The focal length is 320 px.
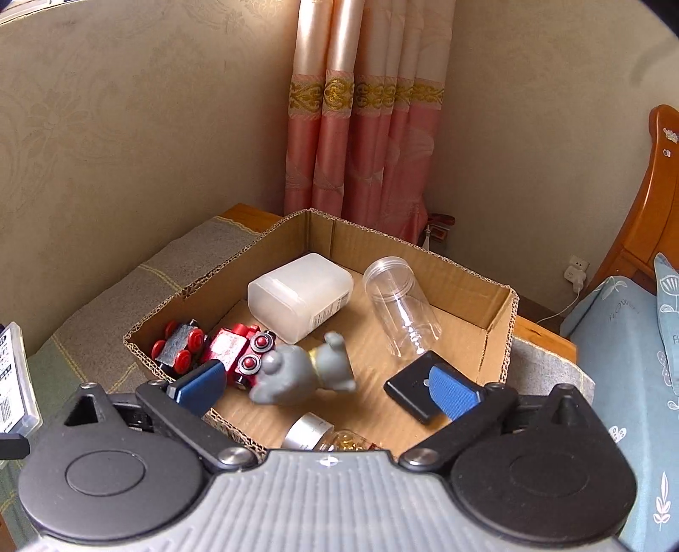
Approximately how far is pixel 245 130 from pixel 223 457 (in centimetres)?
52.4

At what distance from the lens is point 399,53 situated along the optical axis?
0.462 meters

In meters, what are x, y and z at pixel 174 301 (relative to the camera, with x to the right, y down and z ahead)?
(-0.125, 0.008, 0.233)

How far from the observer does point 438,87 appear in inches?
26.20

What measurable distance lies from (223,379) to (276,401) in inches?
3.20

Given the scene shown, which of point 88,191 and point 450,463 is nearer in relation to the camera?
point 450,463

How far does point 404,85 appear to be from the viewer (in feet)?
1.834

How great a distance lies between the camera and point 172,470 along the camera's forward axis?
0.157 feet

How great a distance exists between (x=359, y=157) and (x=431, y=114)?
1.105ft

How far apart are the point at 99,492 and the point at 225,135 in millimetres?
506

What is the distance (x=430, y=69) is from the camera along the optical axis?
62.0 cm

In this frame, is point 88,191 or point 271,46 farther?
point 271,46

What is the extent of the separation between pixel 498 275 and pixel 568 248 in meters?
0.324

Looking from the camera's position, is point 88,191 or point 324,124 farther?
point 324,124

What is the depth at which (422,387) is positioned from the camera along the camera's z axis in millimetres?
245

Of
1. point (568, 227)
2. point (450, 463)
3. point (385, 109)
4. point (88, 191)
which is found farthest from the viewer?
point (568, 227)

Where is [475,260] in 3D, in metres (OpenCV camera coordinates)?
(0.588, -0.122, 1.172)

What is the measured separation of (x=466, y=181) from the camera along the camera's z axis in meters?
1.012

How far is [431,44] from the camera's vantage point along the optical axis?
56.3cm

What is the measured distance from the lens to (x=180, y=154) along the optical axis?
38.2 centimetres

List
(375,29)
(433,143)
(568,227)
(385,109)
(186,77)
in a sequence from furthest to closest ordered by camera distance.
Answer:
(568,227)
(433,143)
(385,109)
(375,29)
(186,77)

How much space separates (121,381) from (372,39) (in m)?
0.591

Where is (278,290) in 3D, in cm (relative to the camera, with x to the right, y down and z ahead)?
(-4.4, 0.0, 26.8)
